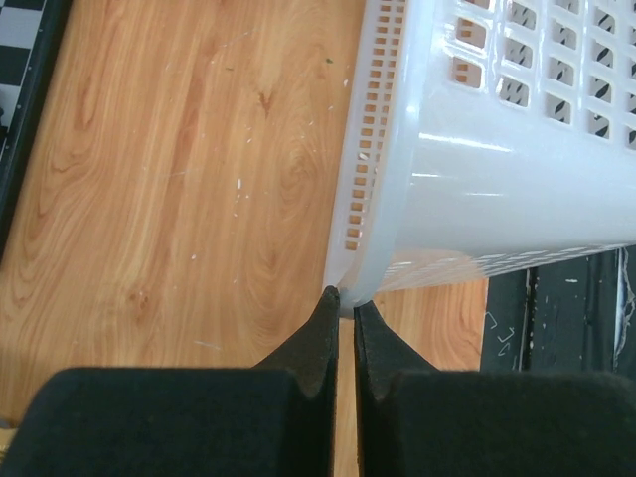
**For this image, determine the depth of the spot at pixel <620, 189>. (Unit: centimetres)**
12.1 centimetres

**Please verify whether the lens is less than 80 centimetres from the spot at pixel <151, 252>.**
yes

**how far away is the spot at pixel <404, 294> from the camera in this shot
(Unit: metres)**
0.332 metres

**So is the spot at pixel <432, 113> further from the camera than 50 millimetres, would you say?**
yes

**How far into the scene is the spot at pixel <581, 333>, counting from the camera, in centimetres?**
31.2 centimetres

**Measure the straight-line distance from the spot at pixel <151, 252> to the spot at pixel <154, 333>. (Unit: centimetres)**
6.5 centimetres

